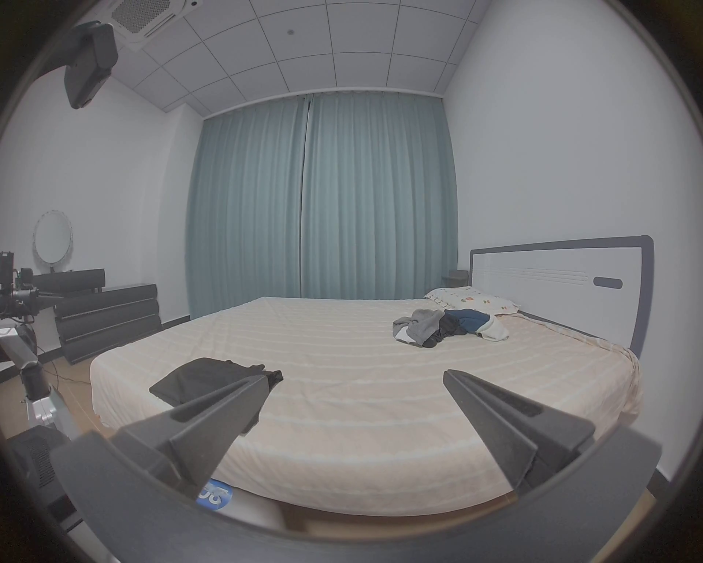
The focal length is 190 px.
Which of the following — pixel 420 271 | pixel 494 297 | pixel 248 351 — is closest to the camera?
pixel 248 351

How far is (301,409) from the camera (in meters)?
0.357

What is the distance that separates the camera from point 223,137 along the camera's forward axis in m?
1.829

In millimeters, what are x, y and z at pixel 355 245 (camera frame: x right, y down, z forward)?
(41, -372, 1914)

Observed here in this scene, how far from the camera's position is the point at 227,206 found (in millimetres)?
1914

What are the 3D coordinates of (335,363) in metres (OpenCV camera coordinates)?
(-0.048, 0.257, 0.569)

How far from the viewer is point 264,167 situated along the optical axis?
1858 mm

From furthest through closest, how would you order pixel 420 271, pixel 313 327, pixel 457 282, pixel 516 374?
pixel 420 271, pixel 457 282, pixel 313 327, pixel 516 374

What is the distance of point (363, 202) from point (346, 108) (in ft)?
4.128

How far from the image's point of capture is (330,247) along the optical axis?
6.314 ft

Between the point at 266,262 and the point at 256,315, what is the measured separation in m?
1.035

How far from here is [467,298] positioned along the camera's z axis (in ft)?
3.608

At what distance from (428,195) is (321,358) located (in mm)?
1941

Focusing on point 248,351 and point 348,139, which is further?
point 348,139

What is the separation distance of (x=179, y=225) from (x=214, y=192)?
2.057 ft

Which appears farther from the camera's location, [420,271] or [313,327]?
[420,271]

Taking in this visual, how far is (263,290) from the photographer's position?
2.001 metres

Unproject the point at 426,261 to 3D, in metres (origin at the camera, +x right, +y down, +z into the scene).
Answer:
(0.801, -0.214, 1.931)

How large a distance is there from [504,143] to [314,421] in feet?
6.236

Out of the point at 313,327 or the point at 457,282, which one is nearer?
the point at 313,327

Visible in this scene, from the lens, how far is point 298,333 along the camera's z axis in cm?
81.1

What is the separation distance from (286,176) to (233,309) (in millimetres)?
1498

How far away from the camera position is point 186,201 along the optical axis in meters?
1.871
